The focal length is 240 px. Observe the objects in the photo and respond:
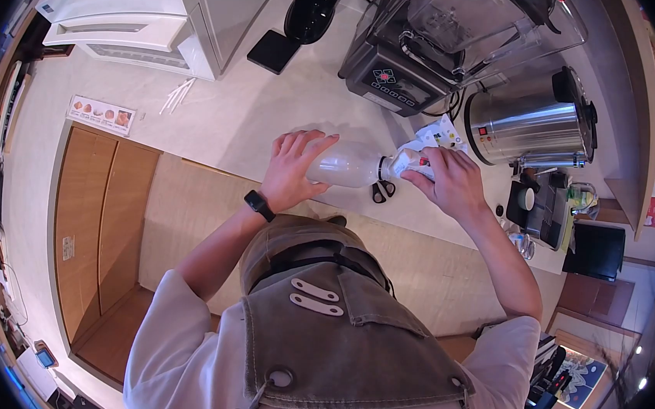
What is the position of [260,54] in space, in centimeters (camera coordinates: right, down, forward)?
(-17.3, -37.9, 50.1)

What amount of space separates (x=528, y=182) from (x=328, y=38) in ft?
2.211

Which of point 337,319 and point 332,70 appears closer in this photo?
point 337,319

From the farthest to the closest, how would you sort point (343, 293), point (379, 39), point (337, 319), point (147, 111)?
point (147, 111) > point (379, 39) > point (343, 293) > point (337, 319)

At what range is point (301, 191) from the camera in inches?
16.21

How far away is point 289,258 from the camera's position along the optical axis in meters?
0.420

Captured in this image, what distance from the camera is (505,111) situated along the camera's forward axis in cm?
48.5

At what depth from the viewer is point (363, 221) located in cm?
155.5

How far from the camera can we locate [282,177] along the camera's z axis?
394mm

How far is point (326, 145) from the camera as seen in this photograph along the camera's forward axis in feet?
1.281

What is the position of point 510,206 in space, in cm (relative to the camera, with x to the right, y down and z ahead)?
(71.5, 1.3, 72.9)

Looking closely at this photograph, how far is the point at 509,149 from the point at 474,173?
0.413 metres

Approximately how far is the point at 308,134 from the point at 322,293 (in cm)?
26.6

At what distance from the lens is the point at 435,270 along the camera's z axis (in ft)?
5.795

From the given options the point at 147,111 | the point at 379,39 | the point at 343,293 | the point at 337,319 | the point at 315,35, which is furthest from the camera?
the point at 315,35

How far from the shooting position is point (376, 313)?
0.839 feet

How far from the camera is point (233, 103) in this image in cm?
47.4

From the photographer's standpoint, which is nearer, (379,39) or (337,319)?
(337,319)

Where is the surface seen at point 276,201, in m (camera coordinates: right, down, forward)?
(-0.087, -0.005, 0.399)

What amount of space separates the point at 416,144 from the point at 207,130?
47.3 centimetres

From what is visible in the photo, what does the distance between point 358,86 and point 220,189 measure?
3.630 feet

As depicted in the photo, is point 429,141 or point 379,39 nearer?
point 379,39

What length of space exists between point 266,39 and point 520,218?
1.089 m
